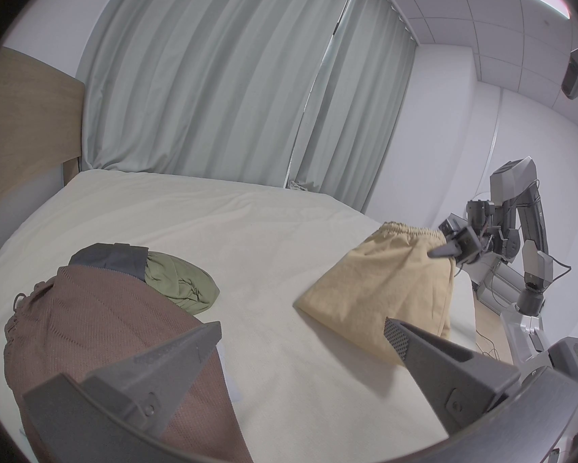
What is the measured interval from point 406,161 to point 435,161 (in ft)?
1.16

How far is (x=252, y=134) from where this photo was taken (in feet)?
3.66

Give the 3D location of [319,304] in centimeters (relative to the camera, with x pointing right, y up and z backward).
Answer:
(5.3, -12.8, -28.9)

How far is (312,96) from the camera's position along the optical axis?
3.812 ft

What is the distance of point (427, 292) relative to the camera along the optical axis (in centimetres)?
20.2

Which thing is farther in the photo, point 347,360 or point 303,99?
point 303,99

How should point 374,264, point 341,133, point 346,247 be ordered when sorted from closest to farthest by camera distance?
point 374,264 < point 346,247 < point 341,133

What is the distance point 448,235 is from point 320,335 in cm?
31.5

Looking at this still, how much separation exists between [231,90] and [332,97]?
2.688 feet

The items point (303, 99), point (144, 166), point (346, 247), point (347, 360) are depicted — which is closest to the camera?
point (347, 360)

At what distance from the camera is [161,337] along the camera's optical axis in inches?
6.08

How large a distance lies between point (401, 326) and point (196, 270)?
30.3 cm

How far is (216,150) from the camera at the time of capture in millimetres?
1047

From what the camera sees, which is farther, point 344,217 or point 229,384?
point 344,217

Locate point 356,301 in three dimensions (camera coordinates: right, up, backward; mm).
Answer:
(108, -112, -258)

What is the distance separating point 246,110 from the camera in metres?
1.00

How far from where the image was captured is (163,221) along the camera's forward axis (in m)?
0.44

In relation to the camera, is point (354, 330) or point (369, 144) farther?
point (369, 144)

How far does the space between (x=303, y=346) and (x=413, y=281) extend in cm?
19.6

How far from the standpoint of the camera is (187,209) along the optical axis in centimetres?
55.4

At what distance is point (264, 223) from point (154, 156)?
82.1 centimetres

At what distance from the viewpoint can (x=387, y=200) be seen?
2038mm

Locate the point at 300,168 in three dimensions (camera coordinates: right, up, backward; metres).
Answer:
(0.100, 0.557, -1.509)
